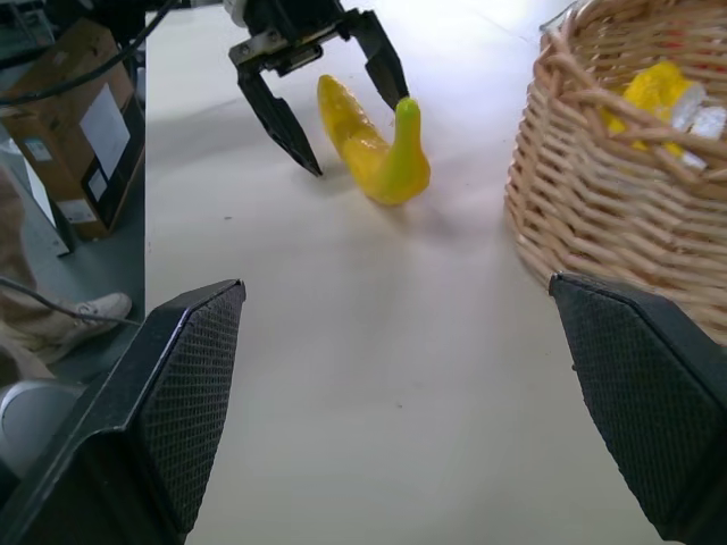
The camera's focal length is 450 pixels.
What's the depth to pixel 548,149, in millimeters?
Approx. 189 millimeters
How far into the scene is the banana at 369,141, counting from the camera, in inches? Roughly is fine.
Approx. 10 inches
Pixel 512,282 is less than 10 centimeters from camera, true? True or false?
False
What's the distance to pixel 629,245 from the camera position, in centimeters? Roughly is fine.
Approx. 18 centimeters
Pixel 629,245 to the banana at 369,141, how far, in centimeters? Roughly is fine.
Approx. 15 centimeters
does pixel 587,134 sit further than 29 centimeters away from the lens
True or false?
False
